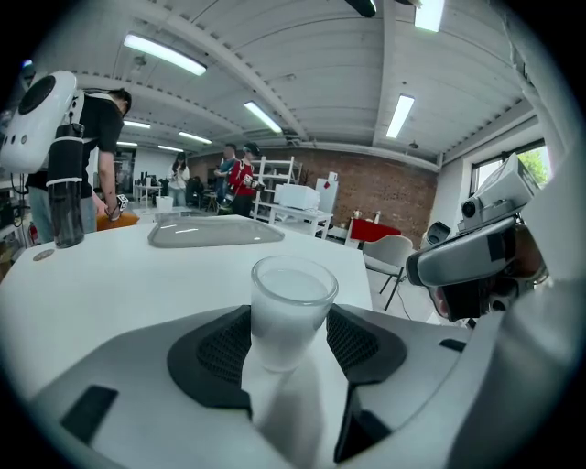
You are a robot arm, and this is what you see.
Q1. In this image, which is closer: pixel (228, 233) or pixel (402, 224)?
A1. pixel (228, 233)

Q2. Quick one: depth of pixel (162, 236)? Report lengths in meters. Number only.
A2. 0.26

Q3. Guess how far pixel (196, 184) is from the lens. Report lengths in meters. Number only.
A3. 4.49

Q4. How far does pixel (375, 125) lie from the point of view of this shot? Report lengths in meters. Number only.
A4. 2.10

Q5. Pixel (418, 234) — depth? Report lengths in meters. Number only.
A5. 3.04

Q6. Depth to pixel (415, 176), please. Report lengths in meters. Number only.
A6. 2.82

Q7. Give me the direct distance from pixel (415, 176) to pixel (228, 233). Report lengths in meters. Number only.
A7. 4.54

